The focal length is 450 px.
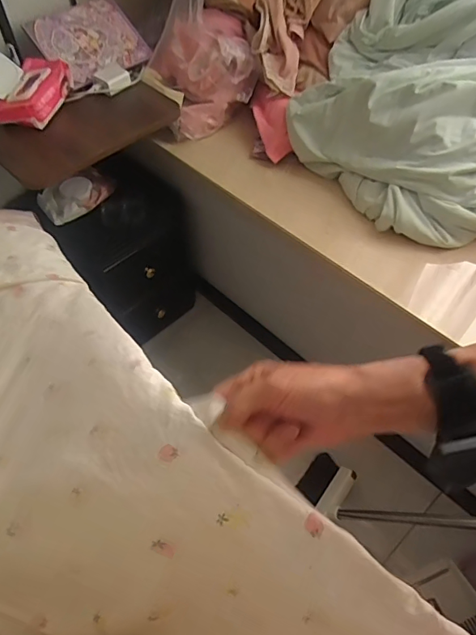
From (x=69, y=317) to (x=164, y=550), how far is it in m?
0.37

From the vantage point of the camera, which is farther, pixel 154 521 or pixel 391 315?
pixel 391 315

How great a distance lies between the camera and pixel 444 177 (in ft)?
2.69

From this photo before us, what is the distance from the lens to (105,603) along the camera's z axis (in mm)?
420

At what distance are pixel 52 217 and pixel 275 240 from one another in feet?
1.80

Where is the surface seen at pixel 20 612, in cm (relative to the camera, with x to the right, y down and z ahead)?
(-24.1, 32.7, 46.9)

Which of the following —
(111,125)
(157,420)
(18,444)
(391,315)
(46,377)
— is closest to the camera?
(157,420)

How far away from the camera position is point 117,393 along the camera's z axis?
1.485 ft

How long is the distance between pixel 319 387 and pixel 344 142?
2.241 ft

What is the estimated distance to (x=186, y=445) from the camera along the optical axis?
0.37 meters

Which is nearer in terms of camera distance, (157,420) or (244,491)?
(244,491)

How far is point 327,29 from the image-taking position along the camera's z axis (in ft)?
3.27

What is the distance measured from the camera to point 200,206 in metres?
1.11

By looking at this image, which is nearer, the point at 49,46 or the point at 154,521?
the point at 154,521

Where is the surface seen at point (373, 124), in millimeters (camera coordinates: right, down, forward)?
(247, -345, 871)

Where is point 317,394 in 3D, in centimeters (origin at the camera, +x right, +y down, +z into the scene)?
(6.1, 6.2, 34.7)

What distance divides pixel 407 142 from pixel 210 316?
72.3 cm

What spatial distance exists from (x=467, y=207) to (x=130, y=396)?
69.1 centimetres

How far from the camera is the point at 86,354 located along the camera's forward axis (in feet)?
1.78

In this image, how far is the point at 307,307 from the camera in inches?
39.09

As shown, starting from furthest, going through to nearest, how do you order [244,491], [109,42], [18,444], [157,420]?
1. [109,42]
2. [18,444]
3. [157,420]
4. [244,491]

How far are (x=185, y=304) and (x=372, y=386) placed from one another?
102.8cm

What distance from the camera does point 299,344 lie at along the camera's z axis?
1140mm
